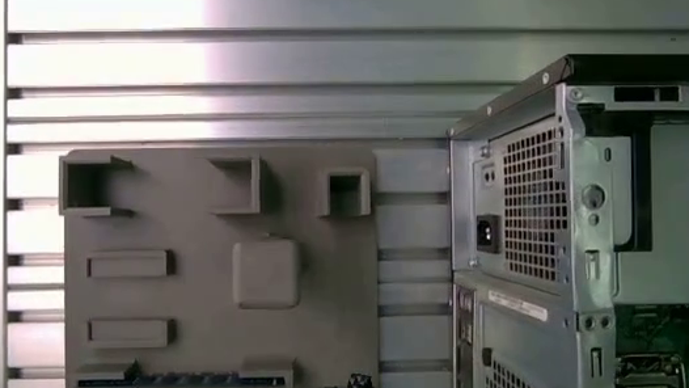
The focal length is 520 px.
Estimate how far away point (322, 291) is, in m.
0.362
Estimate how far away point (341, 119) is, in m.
0.371
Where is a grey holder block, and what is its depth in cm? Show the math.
Position in the image: (345, 186)
Endpoints: (320, 192), (370, 192)
Apparent size = 370 - 320 = 50 px
Actual size ≈ 3.1 cm
Depth = focal length × actual size / apparent size = 520 × 3.1 / 50 = 32.2 cm
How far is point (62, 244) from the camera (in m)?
0.365
